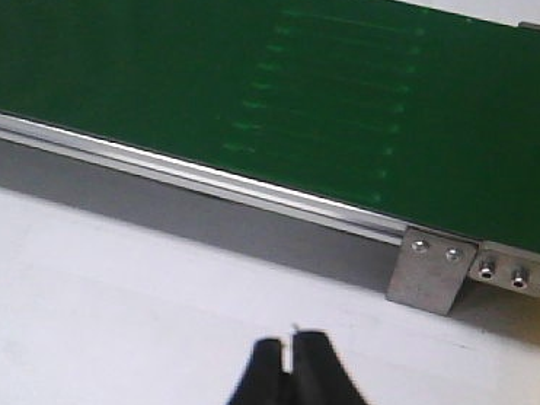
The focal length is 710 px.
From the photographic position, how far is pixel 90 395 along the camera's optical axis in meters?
0.350

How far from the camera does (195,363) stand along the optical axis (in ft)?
1.183

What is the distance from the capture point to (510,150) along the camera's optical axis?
0.353 meters

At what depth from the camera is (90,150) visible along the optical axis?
1.171ft

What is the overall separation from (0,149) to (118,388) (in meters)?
0.172

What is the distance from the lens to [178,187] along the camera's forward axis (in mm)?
360

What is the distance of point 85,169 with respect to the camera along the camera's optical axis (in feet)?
1.406

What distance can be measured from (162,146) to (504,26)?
0.205 metres

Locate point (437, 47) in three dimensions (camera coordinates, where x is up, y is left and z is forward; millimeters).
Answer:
(85, -92, 393)

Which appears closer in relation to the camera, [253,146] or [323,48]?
[253,146]

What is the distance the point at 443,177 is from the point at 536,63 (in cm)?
9.9

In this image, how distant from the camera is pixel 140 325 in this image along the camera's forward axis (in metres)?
0.372

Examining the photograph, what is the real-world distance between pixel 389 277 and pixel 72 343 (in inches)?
6.67

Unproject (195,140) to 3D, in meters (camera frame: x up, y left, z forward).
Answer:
(0.030, 0.036, 0.352)

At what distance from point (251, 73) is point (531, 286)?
0.576 ft

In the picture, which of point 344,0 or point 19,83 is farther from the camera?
point 344,0

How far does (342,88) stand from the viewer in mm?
374

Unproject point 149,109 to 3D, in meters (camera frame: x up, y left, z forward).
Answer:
(0.047, 0.061, 0.362)

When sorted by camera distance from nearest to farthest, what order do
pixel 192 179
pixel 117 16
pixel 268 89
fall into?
pixel 192 179
pixel 268 89
pixel 117 16

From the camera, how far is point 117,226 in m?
0.406

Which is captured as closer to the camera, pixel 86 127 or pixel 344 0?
pixel 86 127

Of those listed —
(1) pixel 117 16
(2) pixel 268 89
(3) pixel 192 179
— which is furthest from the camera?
(1) pixel 117 16

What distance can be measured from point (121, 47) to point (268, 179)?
117mm
